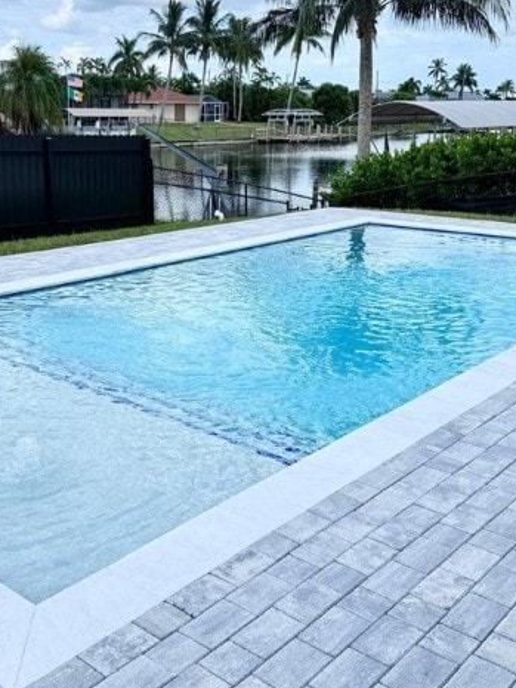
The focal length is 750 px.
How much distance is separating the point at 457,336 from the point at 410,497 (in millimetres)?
4021

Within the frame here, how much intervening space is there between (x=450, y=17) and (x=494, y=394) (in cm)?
1426

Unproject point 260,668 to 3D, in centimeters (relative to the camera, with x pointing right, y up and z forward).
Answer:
(1, -108, 253)

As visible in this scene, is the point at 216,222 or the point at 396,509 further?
the point at 216,222

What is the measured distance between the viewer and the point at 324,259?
10809mm

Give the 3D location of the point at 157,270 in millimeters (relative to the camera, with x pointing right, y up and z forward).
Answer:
(-1299, 953, 9602)

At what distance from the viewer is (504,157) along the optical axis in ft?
47.0

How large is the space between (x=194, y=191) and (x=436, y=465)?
12117 millimetres

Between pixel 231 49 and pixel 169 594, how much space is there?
53.3 meters

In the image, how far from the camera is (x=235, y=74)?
65953mm

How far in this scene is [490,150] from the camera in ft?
47.5

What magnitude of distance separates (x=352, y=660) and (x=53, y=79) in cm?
2953

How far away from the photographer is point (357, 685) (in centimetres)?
247

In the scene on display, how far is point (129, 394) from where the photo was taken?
5.78 meters

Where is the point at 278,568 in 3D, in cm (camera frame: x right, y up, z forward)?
(8, -91, 309)

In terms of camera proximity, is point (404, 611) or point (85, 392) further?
point (85, 392)

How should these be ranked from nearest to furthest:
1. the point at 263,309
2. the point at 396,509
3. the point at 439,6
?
1. the point at 396,509
2. the point at 263,309
3. the point at 439,6

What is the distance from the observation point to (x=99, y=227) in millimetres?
12437

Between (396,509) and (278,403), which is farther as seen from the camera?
(278,403)

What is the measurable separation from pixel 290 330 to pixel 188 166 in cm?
3247

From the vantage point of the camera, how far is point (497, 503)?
3656mm

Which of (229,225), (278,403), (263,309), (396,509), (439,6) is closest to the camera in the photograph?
(396,509)

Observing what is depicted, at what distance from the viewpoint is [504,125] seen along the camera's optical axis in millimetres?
28534
